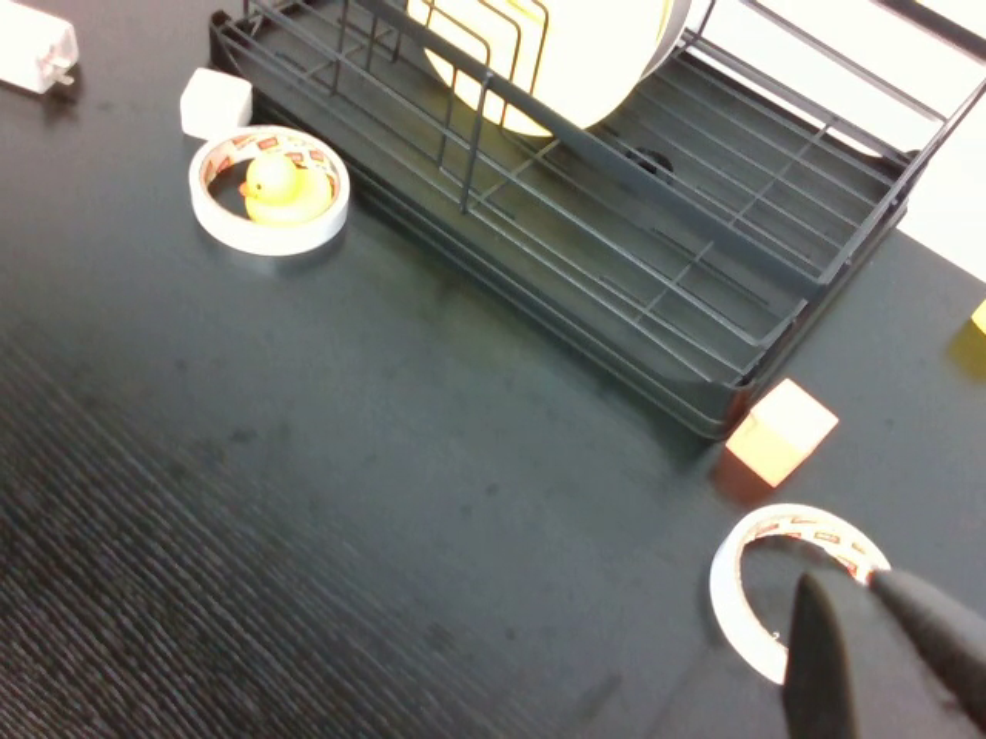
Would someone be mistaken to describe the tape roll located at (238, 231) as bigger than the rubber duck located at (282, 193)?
No.
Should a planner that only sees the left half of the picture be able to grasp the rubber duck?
Yes.
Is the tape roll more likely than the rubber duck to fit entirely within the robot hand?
No.
